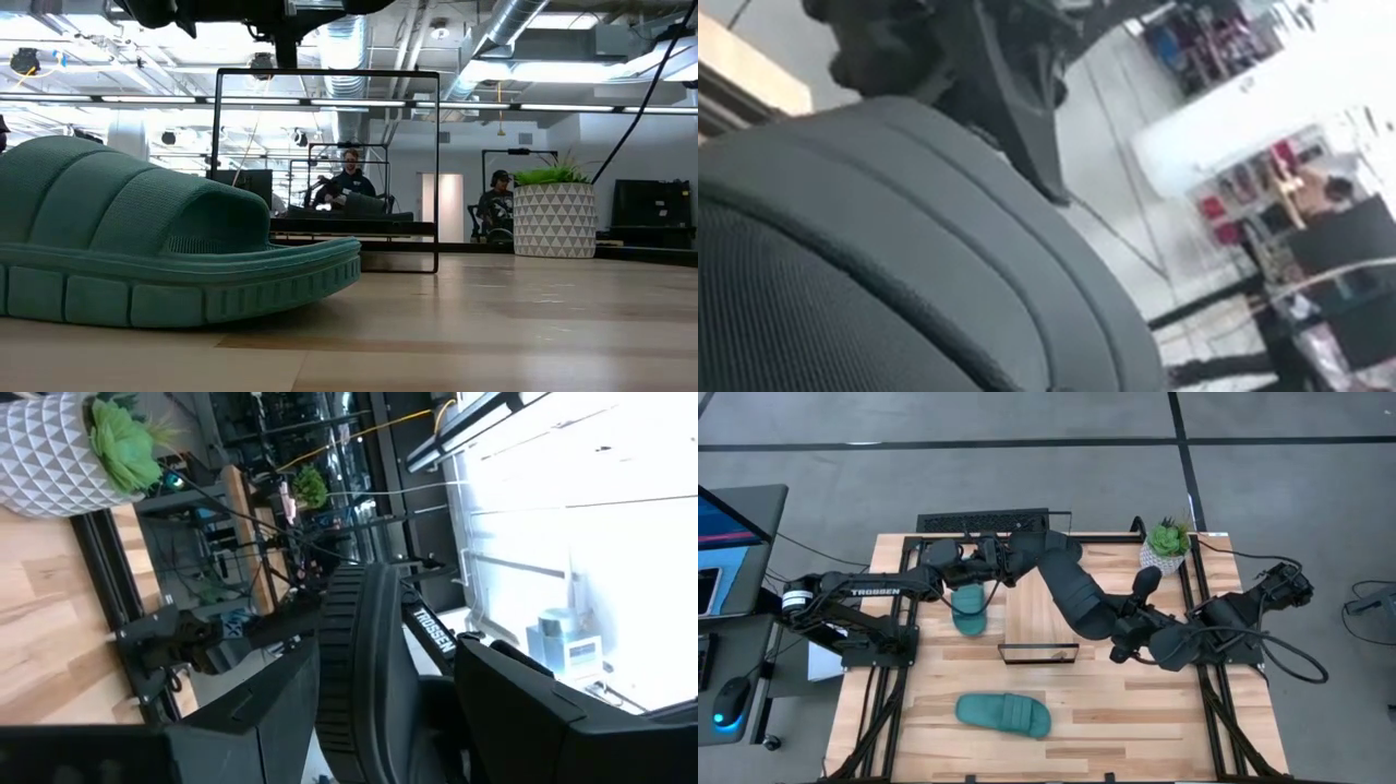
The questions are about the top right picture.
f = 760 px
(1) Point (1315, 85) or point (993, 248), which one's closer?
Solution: point (993, 248)
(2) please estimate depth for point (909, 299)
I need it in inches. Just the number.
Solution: 4.0
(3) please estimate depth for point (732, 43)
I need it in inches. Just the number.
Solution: 32.6
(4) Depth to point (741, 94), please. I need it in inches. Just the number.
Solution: 30.5
